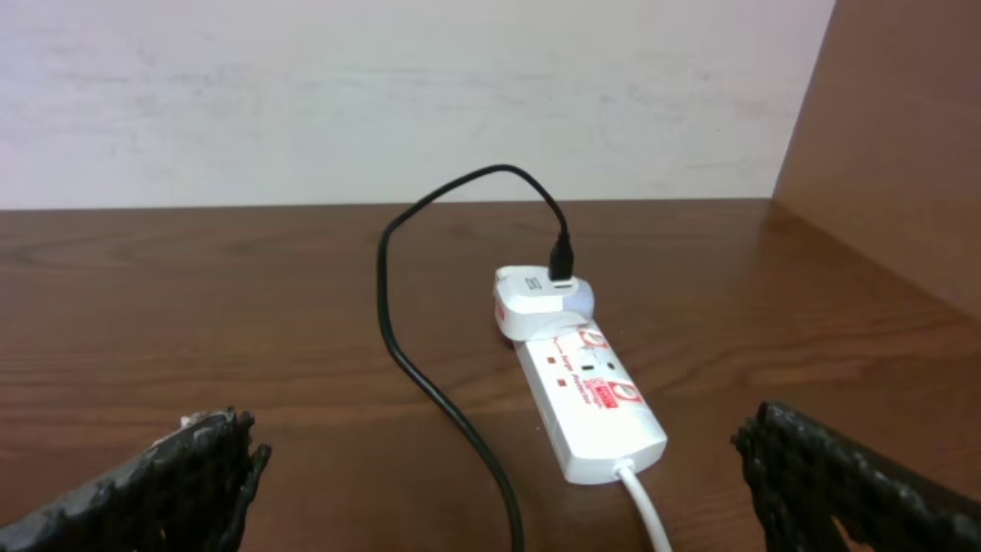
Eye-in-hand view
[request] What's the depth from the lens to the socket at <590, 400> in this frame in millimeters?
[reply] Looks like 305 millimetres.
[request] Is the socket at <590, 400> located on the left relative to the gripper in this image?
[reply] no
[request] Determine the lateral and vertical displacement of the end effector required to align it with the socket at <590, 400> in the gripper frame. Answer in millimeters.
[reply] It's 63 millimetres to the right and 126 millimetres down.
